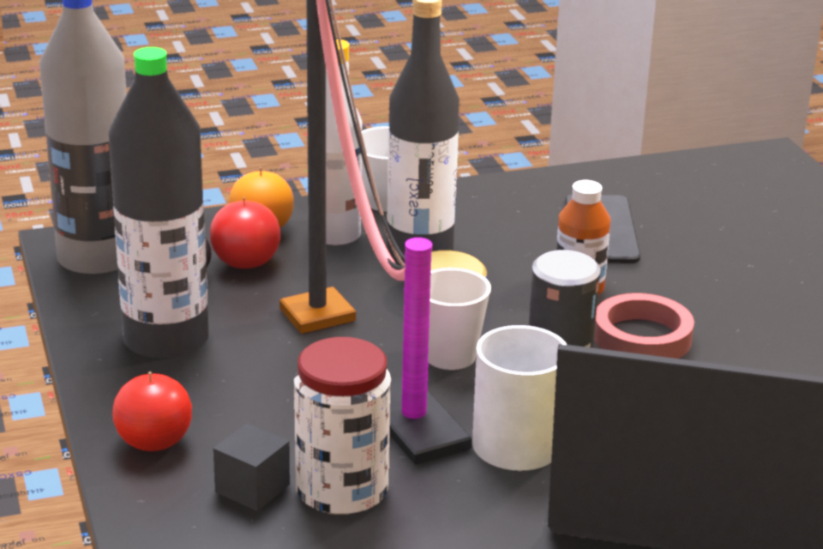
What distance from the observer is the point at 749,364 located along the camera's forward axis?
1.72 meters

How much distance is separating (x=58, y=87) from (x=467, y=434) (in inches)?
22.33

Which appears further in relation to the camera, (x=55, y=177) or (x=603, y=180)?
(x=603, y=180)

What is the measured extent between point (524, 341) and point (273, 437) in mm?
253

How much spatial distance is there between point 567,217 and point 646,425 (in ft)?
1.54

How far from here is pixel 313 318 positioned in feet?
5.75

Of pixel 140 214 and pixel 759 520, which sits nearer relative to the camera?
pixel 759 520

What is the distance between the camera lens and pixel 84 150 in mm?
1783

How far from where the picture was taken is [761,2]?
3106 mm

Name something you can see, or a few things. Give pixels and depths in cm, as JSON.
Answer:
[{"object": "bottle", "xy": [159, 214], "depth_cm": 163.0}]

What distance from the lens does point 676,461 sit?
1389 mm

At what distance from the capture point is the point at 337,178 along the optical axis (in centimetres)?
188.5

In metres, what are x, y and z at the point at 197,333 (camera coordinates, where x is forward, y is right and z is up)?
(1.717, -0.217, -0.060)

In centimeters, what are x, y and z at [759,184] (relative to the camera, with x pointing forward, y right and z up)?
(208.6, 42.8, 11.0)

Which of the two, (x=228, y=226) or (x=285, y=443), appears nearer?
(x=285, y=443)

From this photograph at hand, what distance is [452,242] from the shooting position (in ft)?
6.24

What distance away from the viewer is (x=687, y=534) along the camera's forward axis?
144.1cm

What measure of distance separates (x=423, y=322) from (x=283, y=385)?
0.638 feet
